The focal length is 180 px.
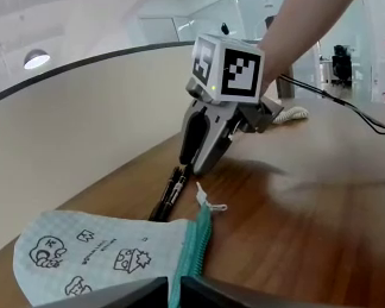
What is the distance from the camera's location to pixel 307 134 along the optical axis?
33.9 centimetres

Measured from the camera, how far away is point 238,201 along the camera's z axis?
0.696 feet

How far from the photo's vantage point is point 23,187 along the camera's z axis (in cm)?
27.4

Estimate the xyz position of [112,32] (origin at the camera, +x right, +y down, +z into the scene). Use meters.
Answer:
(-1.479, -2.409, 3.085)

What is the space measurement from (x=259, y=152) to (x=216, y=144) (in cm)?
10.2

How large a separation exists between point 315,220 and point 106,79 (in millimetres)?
475

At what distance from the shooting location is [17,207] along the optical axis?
26.1 cm

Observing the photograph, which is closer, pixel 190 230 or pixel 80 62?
pixel 190 230

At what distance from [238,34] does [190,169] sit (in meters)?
4.145

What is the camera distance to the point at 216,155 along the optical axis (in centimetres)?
27.3

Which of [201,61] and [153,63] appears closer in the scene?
[201,61]

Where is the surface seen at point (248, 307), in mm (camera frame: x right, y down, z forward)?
(24, 59, 54)

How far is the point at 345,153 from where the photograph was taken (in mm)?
245

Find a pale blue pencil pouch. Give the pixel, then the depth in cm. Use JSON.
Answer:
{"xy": [94, 250], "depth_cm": 13.5}

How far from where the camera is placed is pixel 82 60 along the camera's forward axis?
14.45 inches

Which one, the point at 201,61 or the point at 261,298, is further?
the point at 201,61

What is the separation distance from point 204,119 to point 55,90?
1.031 feet

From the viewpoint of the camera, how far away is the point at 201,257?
142 mm
